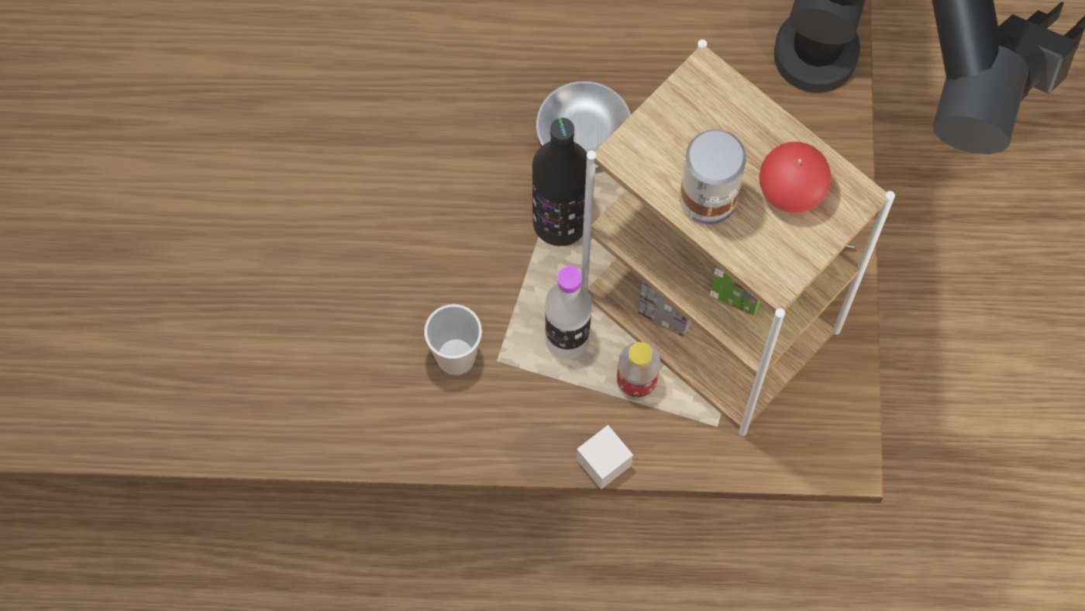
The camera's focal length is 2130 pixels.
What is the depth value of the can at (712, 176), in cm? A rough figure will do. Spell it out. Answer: Two hundred thirty centimetres
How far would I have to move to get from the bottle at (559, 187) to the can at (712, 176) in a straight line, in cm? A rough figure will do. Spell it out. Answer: Forty-five centimetres
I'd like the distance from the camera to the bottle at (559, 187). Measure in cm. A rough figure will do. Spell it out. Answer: Two hundred seventy-two centimetres
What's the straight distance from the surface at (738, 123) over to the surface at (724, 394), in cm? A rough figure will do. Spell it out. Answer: Forty-nine centimetres
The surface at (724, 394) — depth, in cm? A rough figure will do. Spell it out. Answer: Two hundred eighty-one centimetres
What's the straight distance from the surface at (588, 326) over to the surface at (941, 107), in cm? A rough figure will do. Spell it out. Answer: Fifty-seven centimetres
